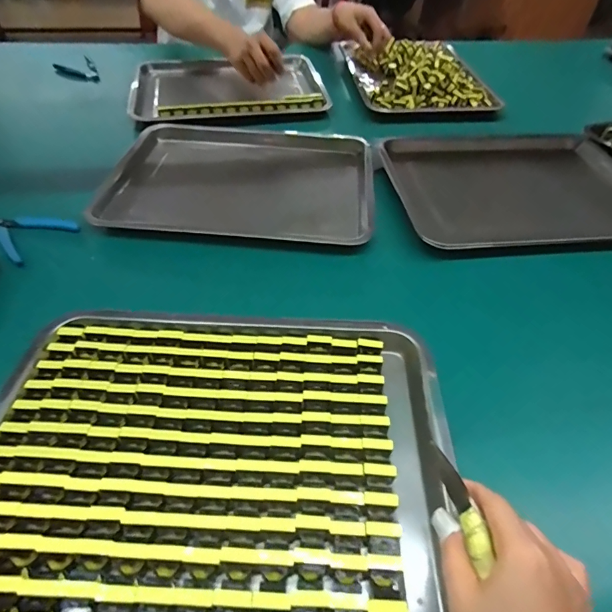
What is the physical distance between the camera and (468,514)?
0.859 feet

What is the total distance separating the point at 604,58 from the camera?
113.2 centimetres

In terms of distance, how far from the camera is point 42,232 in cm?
54.0

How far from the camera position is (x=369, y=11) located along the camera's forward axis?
85.0 cm

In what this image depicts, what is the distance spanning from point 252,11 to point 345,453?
4.548ft

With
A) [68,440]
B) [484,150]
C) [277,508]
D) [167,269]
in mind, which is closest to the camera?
[277,508]

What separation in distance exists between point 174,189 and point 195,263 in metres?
0.17

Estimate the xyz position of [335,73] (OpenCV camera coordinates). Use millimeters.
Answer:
(79, -624, 1061)

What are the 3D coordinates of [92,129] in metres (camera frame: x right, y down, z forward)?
(-0.565, -0.467, 1.045)

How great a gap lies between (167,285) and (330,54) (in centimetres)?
88.8

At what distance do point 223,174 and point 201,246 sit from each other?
178 mm

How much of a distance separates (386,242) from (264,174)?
0.804 ft

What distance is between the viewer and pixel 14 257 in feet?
1.61

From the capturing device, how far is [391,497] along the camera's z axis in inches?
11.47

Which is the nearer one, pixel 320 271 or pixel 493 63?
pixel 320 271

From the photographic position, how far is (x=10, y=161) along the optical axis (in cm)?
95.3

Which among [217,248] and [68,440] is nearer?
[68,440]

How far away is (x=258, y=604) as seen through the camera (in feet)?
0.81

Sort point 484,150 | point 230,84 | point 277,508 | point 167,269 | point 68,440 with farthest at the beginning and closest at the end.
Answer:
1. point 230,84
2. point 484,150
3. point 167,269
4. point 68,440
5. point 277,508

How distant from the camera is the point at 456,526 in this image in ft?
0.89

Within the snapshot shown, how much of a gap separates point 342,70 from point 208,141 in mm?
537

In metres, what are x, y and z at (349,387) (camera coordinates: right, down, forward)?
(0.039, 0.074, 0.358)

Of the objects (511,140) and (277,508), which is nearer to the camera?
(277,508)
